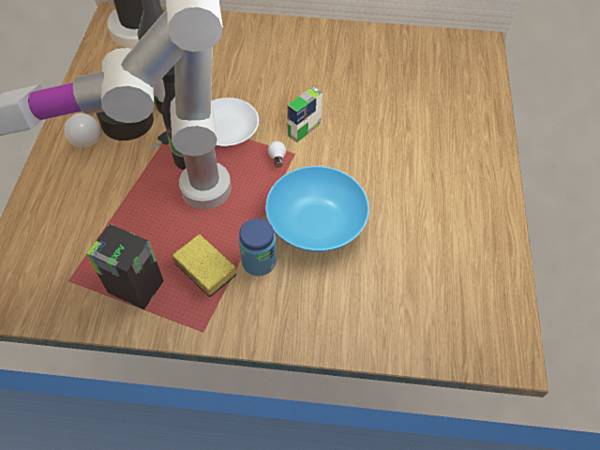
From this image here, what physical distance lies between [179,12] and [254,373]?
1.296 m

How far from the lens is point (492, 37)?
141.5cm

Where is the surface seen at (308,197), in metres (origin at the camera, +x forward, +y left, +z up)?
(1.142, -0.017, 0.052)

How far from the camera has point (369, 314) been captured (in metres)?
1.018

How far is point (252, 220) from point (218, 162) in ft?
0.791

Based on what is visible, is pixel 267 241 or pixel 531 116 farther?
pixel 531 116

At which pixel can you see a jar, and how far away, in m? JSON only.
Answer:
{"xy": [257, 247], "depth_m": 0.975}

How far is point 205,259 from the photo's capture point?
3.408 feet

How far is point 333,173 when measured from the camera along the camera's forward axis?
1127mm

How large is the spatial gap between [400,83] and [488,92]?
0.191 meters

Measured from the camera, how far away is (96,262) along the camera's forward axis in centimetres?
93.8

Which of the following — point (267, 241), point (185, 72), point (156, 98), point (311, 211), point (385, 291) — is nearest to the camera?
point (185, 72)

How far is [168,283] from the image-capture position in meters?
1.046

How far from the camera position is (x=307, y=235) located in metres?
1.099

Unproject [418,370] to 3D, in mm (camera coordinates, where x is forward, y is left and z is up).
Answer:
(965, -189, -232)

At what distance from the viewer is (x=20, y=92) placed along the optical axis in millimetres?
903

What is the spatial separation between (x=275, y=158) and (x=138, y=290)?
1.231 feet

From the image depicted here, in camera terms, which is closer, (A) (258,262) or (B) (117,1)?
(A) (258,262)
